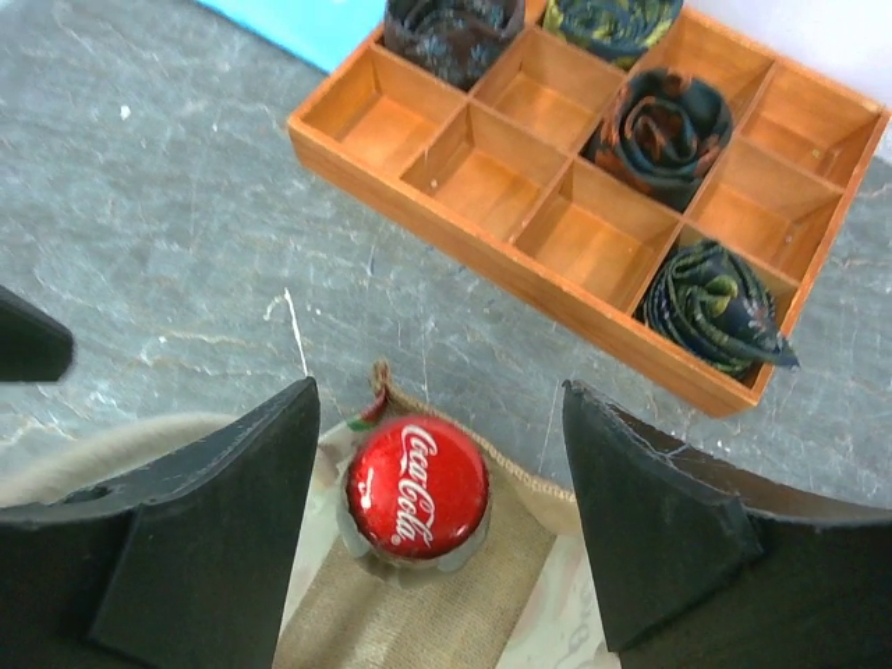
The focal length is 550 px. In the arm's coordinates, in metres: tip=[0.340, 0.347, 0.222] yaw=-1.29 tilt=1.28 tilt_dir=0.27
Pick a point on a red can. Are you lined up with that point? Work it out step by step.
Red can: at (416, 501)
Where the gripper would land if lowered straight down: (428, 486)
Error right in the image ~ -0.006 m
Error up in the image ~ -0.031 m
Image right, in the arm's axes = (cos(yaw), sin(yaw)) = (cos(-1.29), sin(-1.29)) = (0.277, -0.961)
Image up, in the arm's axes = (-sin(yaw), cos(yaw)) = (0.961, 0.277)
Move = error right * image right + error up * image up = -0.006 * (0.277, -0.961) + (-0.031) * (0.961, 0.277) = (-0.031, -0.003) m
Target = tip + move = (0.340, 0.347) + (-0.031, -0.003) = (0.309, 0.344) m
Distance to move = sqrt((-0.031)**2 + (-0.003)**2) = 0.031 m
Lined up (within 0.02 m)? 0.031 >= 0.02, so no
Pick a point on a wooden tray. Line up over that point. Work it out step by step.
Wooden tray: at (478, 170)
Where the gripper would land if lowered straight down: (428, 486)
Error right in the image ~ 0.035 m
Error up in the image ~ 0.228 m
Image right, in the arm's axes = (cos(yaw), sin(yaw)) = (cos(-1.29), sin(-1.29)) = (0.277, -0.961)
Image up, in the arm's axes = (-sin(yaw), cos(yaw)) = (0.961, 0.277)
Move = error right * image right + error up * image up = 0.035 * (0.277, -0.961) + 0.228 * (0.961, 0.277) = (0.229, 0.030) m
Target = tip + move = (0.340, 0.347) + (0.229, 0.030) = (0.569, 0.377) m
Distance to move = sqrt(0.229**2 + 0.030**2) = 0.231 m
Lined up before moving (within 0.02 m)? 0.231 >= 0.02, so no
